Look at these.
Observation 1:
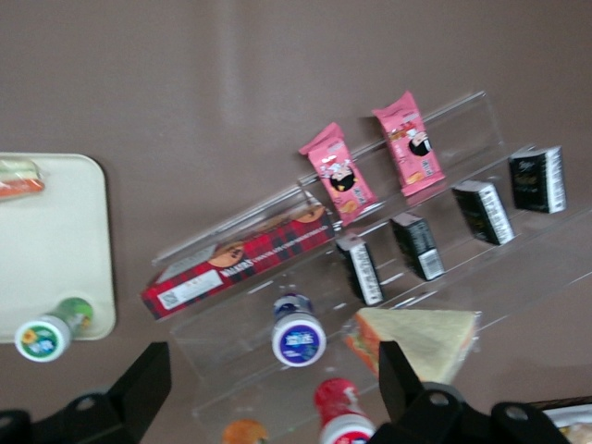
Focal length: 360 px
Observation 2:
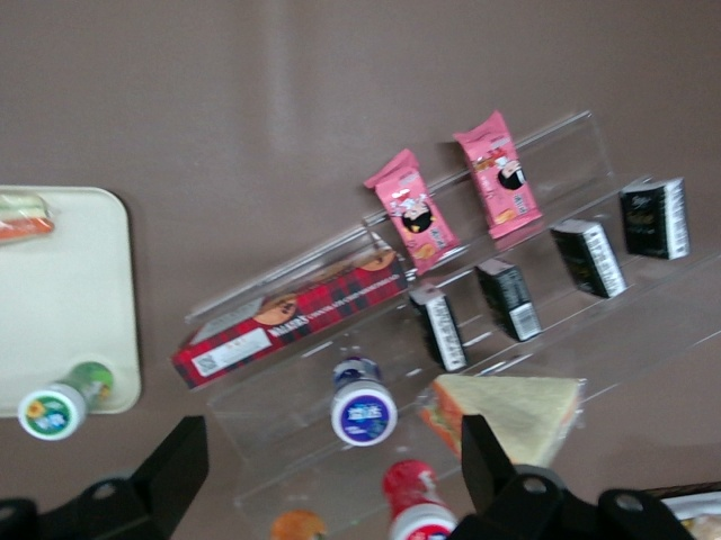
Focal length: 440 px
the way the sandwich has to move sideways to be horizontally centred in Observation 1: left.
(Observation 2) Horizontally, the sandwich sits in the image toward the right.
